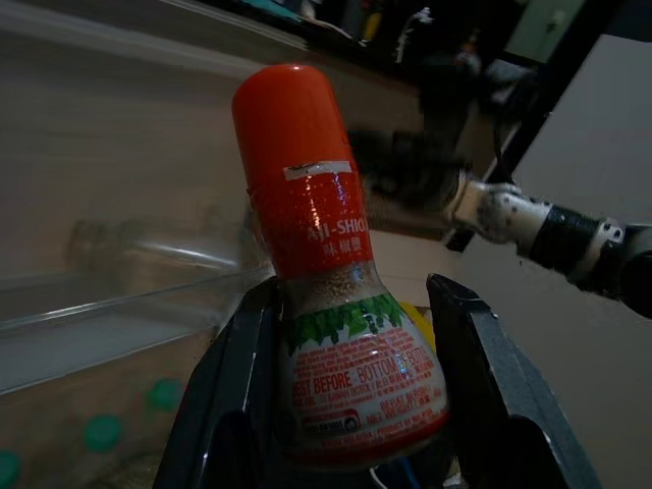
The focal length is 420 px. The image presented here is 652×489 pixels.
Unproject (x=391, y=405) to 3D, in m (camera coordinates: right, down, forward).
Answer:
(0.011, 0.029, 0.074)

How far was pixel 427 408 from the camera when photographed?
7.7 centimetres

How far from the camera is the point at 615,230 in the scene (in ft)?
1.16

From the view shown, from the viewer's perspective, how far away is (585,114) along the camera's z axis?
34.48 inches

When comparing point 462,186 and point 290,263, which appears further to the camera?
point 462,186

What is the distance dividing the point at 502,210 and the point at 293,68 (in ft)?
1.06

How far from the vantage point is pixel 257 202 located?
95 millimetres

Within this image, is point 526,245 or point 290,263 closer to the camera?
point 290,263

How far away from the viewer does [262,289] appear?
0.09 metres

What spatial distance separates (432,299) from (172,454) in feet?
0.22

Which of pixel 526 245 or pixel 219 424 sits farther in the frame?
pixel 526 245

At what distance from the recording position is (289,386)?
7.9 cm

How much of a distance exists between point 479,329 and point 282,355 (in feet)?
0.13

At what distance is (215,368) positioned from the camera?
2.91 inches

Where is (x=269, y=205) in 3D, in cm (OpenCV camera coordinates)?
(-1.4, -0.9, 9.2)

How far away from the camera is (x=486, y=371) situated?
0.07m

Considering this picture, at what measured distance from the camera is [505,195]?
37.6 centimetres

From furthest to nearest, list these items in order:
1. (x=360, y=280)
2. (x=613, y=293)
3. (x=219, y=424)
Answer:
(x=613, y=293) > (x=360, y=280) > (x=219, y=424)

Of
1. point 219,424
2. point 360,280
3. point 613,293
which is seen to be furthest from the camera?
point 613,293

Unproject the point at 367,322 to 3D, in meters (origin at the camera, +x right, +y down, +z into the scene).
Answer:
(0.007, 0.016, 0.082)

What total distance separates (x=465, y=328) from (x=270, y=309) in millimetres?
41

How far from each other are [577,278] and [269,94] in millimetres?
370

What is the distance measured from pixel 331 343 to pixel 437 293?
3.3 cm
